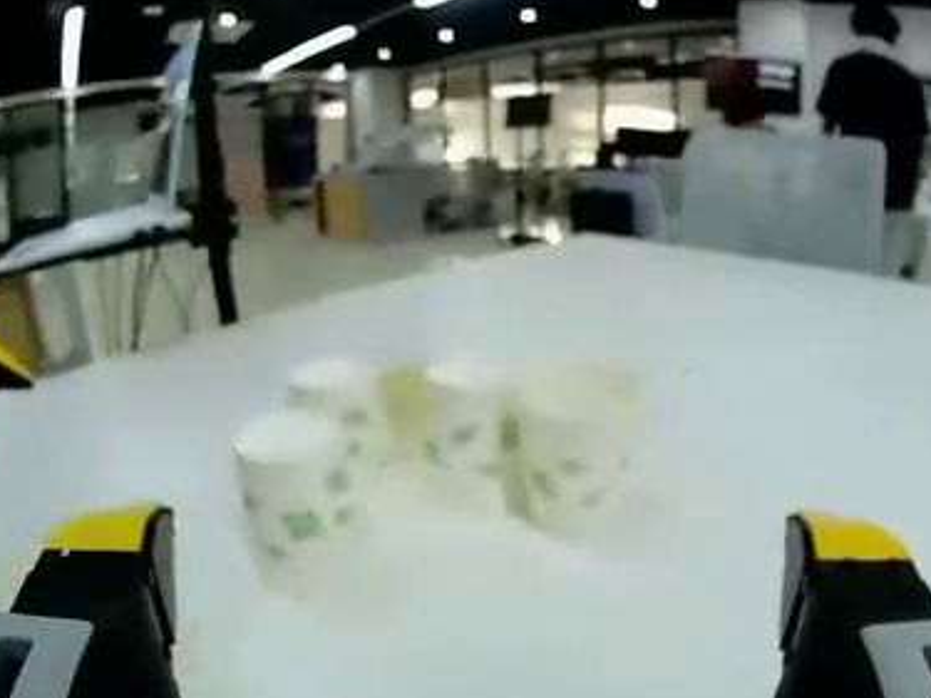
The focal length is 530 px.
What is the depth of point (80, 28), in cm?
363.4
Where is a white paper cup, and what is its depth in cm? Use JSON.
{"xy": [333, 388], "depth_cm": 28.3}
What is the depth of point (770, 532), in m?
0.244
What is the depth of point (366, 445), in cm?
29.3
